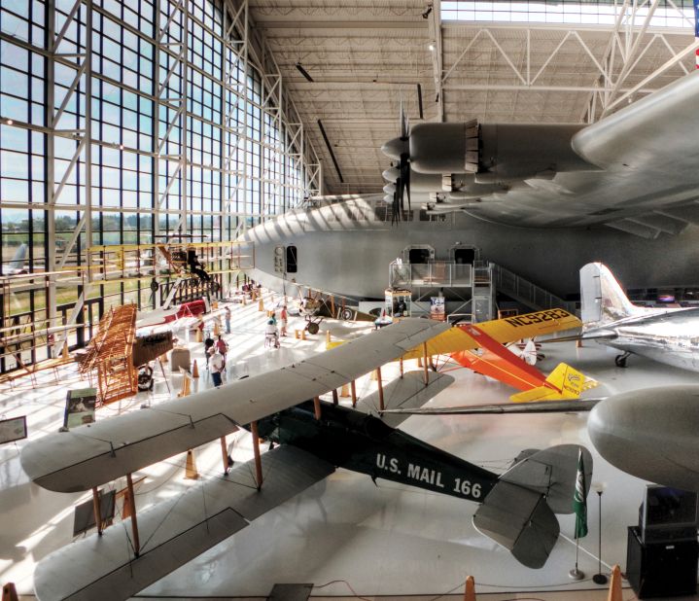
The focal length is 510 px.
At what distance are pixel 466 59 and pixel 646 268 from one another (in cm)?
1935

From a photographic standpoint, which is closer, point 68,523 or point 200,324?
point 68,523

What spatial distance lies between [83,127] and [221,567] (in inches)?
850

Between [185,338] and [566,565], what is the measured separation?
18449 millimetres

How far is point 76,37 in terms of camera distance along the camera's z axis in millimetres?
21766

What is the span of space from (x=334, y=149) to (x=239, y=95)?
14.6 m

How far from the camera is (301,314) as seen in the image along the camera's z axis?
28344 millimetres

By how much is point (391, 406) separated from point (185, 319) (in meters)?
11.9

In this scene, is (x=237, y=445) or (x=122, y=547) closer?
(x=122, y=547)

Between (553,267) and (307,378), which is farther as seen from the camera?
(553,267)

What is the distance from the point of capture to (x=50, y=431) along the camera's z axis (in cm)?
1166

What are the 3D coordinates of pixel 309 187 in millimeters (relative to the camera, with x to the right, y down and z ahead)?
(-4044, -11491, 51969)

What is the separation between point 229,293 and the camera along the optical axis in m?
36.7

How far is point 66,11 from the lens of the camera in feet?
67.8

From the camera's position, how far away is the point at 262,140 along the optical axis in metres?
40.5

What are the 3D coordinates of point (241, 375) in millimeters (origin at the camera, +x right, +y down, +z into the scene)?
(-3420, 2388, 16234)

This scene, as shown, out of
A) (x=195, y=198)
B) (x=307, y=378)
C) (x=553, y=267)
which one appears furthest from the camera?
(x=195, y=198)

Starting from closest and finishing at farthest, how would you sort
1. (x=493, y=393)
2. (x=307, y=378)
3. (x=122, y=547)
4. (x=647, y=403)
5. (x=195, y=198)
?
(x=647, y=403), (x=122, y=547), (x=307, y=378), (x=493, y=393), (x=195, y=198)

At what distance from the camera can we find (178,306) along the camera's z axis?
2195 cm

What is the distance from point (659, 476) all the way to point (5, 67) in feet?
72.1

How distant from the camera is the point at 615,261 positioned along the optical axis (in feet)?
66.9

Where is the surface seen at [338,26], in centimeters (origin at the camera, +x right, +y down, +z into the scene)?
(-65, -1666, 3119)

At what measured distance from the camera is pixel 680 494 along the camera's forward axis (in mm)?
6250
